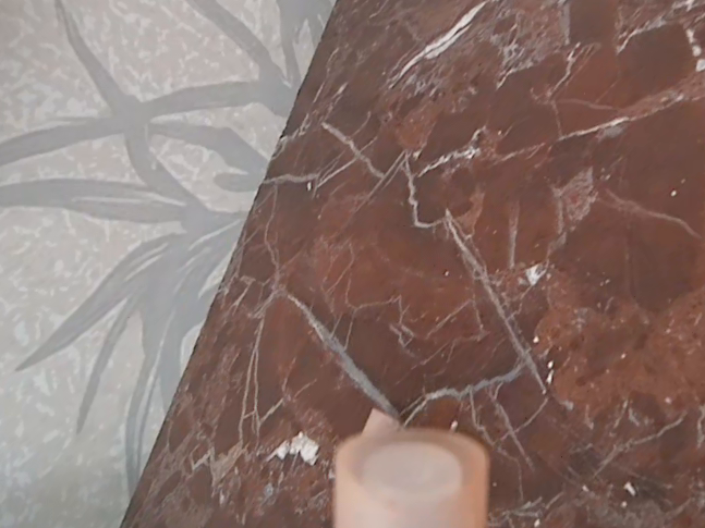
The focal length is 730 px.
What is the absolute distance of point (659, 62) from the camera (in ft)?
1.13

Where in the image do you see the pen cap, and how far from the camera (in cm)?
[408,518], 7.0 cm

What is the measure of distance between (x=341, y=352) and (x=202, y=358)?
0.661 ft

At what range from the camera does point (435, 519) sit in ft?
0.23

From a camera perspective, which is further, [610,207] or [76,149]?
[76,149]

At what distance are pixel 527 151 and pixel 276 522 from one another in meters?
0.25

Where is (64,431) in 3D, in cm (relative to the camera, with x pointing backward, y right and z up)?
(-67.0, -24.5, -13.0)

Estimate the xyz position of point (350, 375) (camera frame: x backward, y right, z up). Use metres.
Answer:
(-0.454, 0.000, -0.060)

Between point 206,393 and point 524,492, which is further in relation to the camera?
point 206,393

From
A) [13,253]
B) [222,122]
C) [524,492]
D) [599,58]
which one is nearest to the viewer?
[524,492]

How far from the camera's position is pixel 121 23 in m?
0.68

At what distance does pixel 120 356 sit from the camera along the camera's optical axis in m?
0.69

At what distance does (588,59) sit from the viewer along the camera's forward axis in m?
0.39

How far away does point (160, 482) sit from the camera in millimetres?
600

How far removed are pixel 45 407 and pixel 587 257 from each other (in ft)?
1.66

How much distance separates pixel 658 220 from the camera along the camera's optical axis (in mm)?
312

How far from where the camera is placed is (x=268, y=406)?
0.52 metres

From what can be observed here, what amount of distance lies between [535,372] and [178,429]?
36.5 cm
